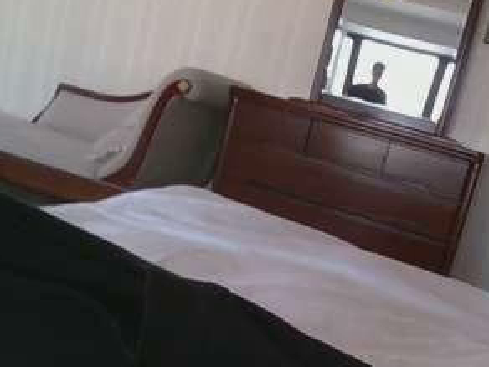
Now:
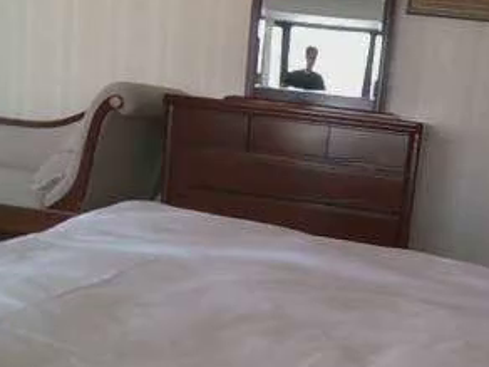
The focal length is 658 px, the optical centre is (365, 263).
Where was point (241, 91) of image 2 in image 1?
[307, 94]
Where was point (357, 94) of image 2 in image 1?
[419, 116]
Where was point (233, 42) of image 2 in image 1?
[306, 46]
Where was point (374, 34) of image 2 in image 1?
[444, 59]
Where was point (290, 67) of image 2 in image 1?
[355, 80]
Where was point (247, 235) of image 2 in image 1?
[298, 239]
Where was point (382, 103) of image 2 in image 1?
[445, 127]
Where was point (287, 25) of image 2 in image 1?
[358, 39]
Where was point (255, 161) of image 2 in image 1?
[310, 166]
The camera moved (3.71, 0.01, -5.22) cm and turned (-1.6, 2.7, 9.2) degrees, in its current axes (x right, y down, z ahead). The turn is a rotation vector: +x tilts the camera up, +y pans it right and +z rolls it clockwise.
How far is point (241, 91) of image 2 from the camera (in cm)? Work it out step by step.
In image 1: (307, 94)
Lens distortion: small
Corrected for the turn = (307, 94) rotated by (1.6, -2.7, -9.2) degrees = (247, 87)
Parallax in x = 247 - 241 = 6 px, too small to triangulate
Estimated depth: about 333.7 cm
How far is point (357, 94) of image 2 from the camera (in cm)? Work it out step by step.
In image 1: (419, 116)
Lens distortion: small
Corrected for the turn = (419, 116) rotated by (1.6, -2.7, -9.2) degrees = (363, 93)
Parallax in x = 363 - 357 = 6 px, too small to triangulate
Estimated depth: about 322.2 cm
